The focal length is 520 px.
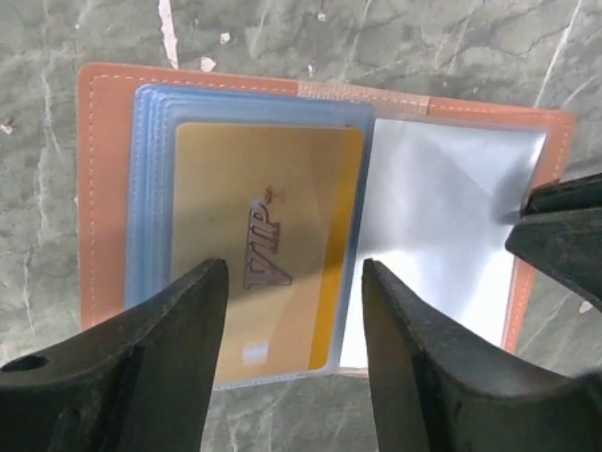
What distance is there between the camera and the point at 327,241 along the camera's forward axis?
0.167 metres

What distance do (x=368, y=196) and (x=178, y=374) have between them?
8.9cm

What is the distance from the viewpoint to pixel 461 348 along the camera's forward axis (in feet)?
0.274

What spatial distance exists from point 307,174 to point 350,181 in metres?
0.015

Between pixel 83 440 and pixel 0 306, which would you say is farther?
pixel 0 306

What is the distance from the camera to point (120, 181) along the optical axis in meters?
0.148

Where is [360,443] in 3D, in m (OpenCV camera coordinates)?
(0.026, 0.093, 0.223)

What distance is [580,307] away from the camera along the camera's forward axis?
238 mm

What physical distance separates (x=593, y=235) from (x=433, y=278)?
0.057 meters

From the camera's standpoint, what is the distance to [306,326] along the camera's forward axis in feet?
0.581

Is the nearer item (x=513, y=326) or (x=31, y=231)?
(x=31, y=231)

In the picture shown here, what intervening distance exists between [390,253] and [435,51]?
0.068 meters

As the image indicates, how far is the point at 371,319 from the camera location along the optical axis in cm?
12.9

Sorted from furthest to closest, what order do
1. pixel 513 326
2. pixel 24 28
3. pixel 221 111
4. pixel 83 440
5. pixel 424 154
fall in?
pixel 513 326, pixel 424 154, pixel 221 111, pixel 24 28, pixel 83 440

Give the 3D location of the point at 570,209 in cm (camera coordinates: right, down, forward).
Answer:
(8.9, -0.5, 16.9)

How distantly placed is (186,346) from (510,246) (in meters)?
0.109

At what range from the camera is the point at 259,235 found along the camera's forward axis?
0.160 m

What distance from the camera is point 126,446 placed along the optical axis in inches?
3.00

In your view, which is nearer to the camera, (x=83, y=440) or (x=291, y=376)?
(x=83, y=440)

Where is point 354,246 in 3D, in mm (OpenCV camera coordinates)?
(18, 7, 172)

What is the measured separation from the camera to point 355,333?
188mm

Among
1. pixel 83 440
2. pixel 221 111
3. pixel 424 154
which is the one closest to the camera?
pixel 83 440
